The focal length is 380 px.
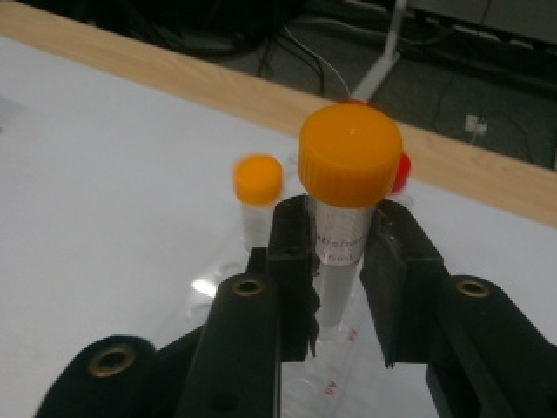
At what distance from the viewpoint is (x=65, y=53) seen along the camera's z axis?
47.6 cm

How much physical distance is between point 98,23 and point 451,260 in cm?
157.9

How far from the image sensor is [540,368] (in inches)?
1.98

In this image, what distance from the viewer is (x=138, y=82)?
1.440 feet

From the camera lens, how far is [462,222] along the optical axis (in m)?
0.29

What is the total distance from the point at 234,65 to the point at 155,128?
1341 mm

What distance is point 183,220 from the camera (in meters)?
0.29

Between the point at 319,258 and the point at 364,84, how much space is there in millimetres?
1479

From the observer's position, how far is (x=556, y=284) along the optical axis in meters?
0.26

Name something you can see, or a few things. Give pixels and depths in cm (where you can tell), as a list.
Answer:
- red-capped tube (401, 173)
- orange screw cap (348, 157): 5.9 cm

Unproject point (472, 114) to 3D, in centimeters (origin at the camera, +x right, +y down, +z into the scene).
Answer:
(73.2, -35.8, 138.1)

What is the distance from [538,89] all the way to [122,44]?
5.403 feet

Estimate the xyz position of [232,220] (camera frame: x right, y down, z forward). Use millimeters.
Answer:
(-35, 9, 291)

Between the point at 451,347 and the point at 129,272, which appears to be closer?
the point at 451,347

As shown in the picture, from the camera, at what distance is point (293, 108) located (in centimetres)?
41.3

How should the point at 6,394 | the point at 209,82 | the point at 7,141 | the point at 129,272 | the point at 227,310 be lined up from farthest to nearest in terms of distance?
the point at 209,82
the point at 7,141
the point at 129,272
the point at 6,394
the point at 227,310

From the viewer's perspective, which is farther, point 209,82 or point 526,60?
point 526,60

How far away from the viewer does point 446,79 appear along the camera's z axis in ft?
5.01
